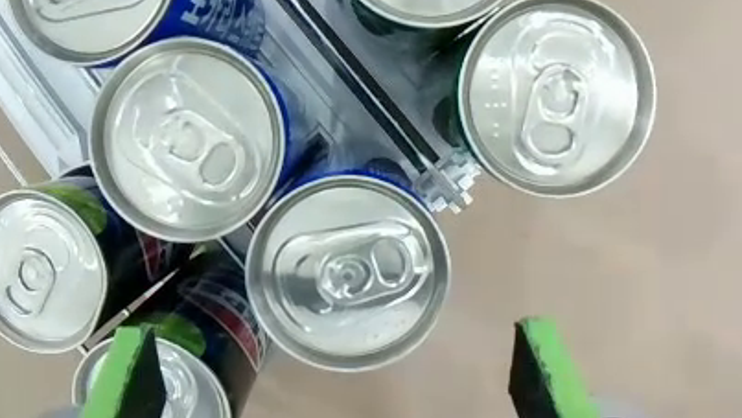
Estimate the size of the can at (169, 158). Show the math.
True size: about 5.1 cm
Edge pixels: (117, 211), (256, 71)
Size in the image = sqrt((256 - 117)^2 + (211 - 71)^2) = 197 px
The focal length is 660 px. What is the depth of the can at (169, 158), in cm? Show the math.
Depth = focal length * true size / size in the image = 660 * 5.1 / 197 = 17.1 cm
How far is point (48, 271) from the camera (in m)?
0.185
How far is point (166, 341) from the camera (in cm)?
18.4
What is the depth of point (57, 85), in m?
0.306
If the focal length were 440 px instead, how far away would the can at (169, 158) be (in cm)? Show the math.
Depth = focal length * true size / size in the image = 440 * 5.1 / 197 = 11.4 cm
